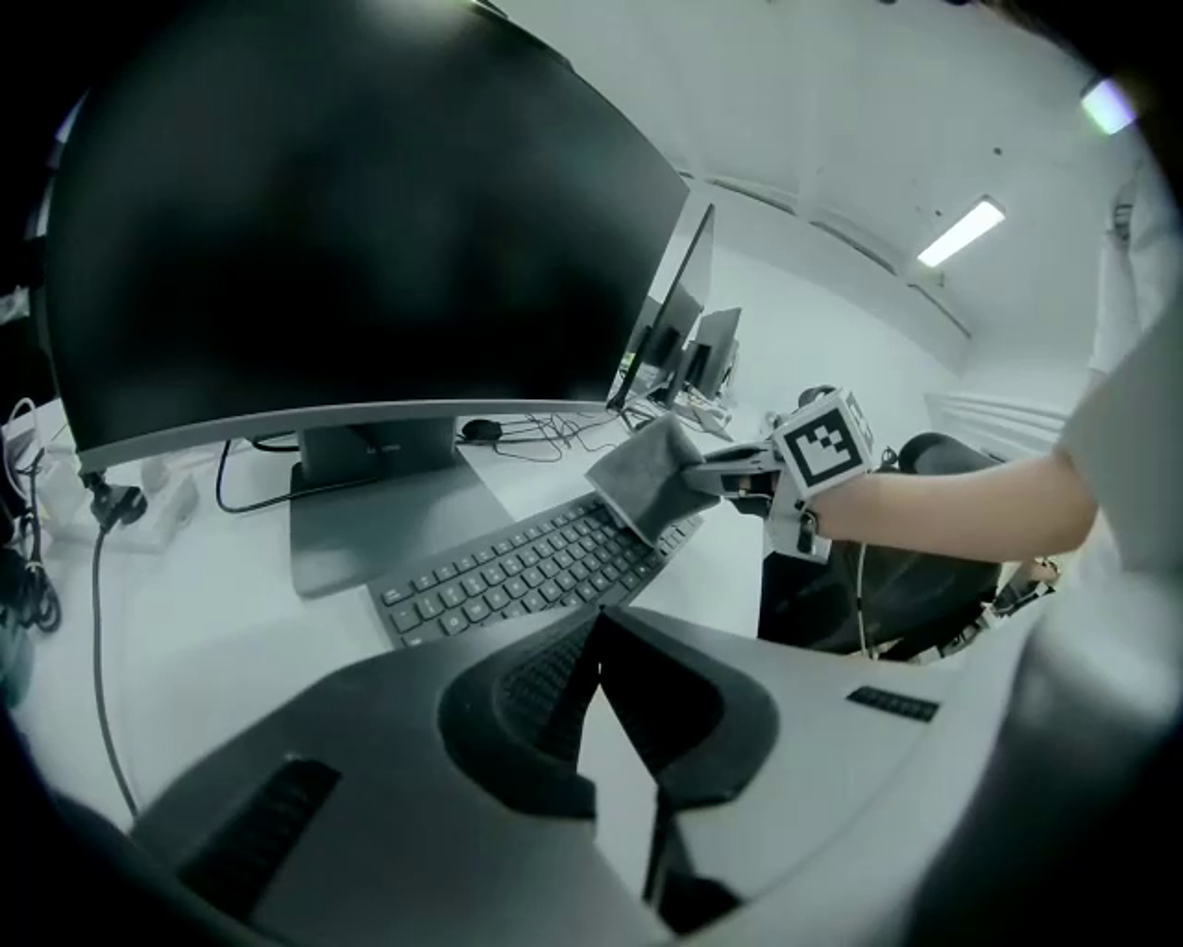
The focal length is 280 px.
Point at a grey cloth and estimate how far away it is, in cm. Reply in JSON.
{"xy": [638, 481], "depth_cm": 32.5}
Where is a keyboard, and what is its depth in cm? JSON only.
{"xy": [564, 557], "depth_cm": 26.6}
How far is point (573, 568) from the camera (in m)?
0.260
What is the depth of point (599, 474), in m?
0.329
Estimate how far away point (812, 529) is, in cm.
23.5
